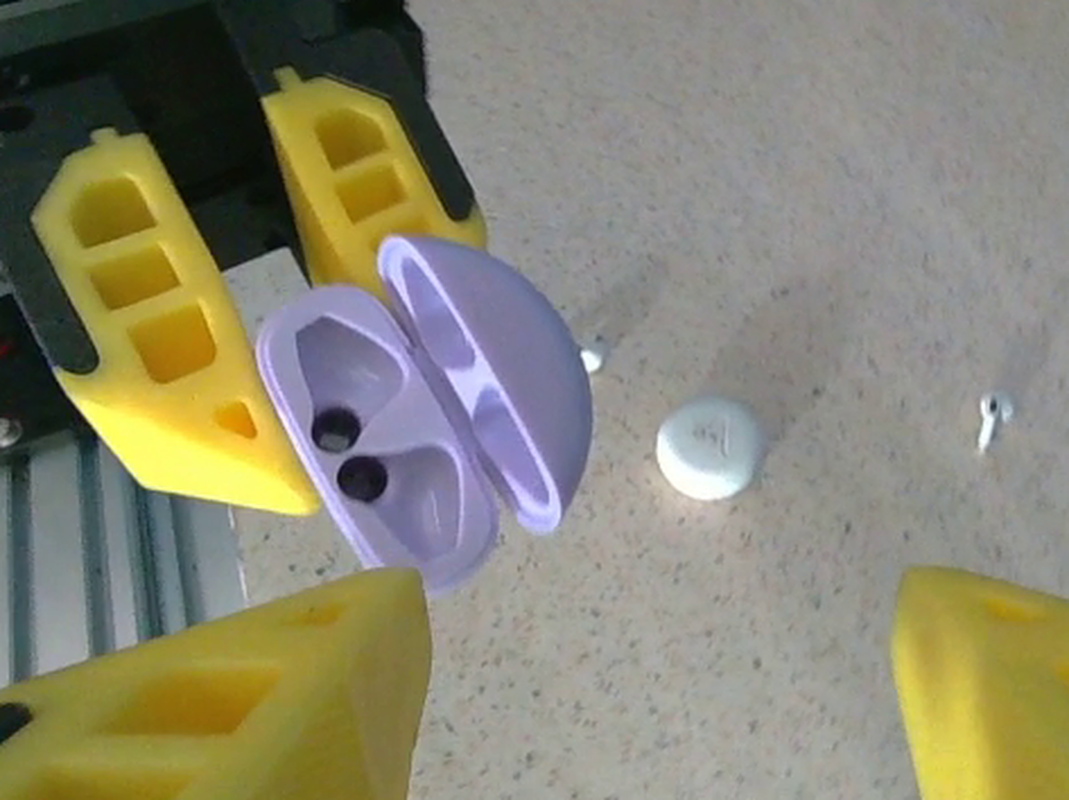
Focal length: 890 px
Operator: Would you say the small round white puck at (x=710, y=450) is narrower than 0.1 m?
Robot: Yes.
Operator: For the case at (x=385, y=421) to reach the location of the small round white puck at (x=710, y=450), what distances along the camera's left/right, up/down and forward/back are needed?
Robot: Right by 0.067 m, then down by 0.056 m, then forward by 0.273 m.
